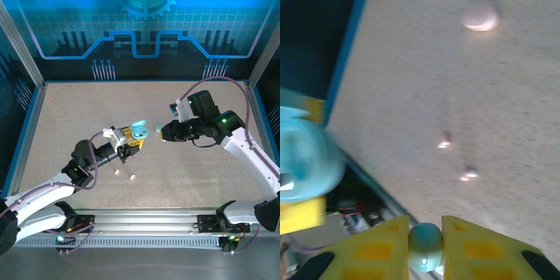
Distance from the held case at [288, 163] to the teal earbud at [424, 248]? My estimate is 7.5 cm.
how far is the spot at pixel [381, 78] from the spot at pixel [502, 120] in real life Looks like 31.9 cm.
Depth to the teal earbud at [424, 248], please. The depth is 7.9 cm.
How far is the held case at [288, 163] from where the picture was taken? Close to 10.8 cm.
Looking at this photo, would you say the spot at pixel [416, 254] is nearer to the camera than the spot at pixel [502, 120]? yes
